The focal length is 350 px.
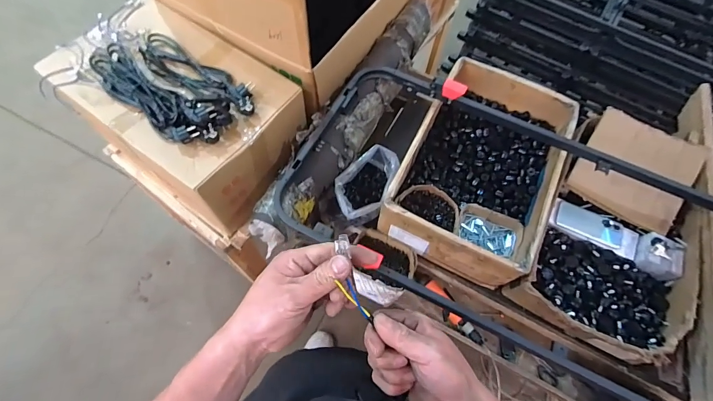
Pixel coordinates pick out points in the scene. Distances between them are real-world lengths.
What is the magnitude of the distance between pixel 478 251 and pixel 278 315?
0.53 m

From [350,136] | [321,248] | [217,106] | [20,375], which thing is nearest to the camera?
[321,248]

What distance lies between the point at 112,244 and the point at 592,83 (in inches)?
100.69

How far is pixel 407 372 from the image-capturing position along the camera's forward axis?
0.38m

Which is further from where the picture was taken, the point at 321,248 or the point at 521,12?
the point at 521,12

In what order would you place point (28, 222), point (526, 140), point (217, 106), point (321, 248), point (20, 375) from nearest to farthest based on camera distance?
point (321, 248), point (217, 106), point (526, 140), point (20, 375), point (28, 222)

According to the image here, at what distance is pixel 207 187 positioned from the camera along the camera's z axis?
0.73 m

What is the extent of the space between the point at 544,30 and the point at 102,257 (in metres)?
2.15

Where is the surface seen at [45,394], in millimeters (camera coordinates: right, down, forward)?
(-1179, 738, 1338)

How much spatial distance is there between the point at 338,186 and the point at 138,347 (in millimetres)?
1241

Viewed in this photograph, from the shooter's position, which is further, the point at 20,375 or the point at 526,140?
the point at 20,375

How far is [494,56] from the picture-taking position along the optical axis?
1868mm

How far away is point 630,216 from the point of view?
2.816ft

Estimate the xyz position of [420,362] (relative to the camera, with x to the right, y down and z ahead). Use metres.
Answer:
(0.064, 0.161, 0.352)

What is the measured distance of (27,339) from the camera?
54.47 inches

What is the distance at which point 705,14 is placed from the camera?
1769 mm

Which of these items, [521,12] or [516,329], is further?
[521,12]

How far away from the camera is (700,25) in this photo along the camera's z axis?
1809 mm

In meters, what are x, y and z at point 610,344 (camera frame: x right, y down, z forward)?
(0.523, 0.297, 0.727)

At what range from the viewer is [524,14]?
1.49 metres

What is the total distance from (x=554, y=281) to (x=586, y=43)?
1.14 meters

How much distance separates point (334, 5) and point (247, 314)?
992 mm

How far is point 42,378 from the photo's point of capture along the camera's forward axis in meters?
1.35
